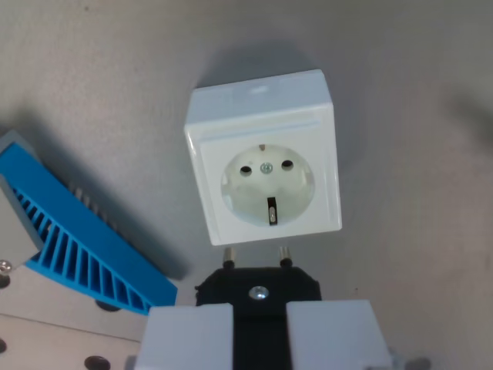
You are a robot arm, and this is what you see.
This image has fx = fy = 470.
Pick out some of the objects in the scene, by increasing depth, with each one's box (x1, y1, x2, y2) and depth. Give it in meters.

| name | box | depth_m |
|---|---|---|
| white power socket | [185, 70, 342, 245] | 0.205 |
| blue plastic part | [0, 144, 177, 314] | 0.239 |

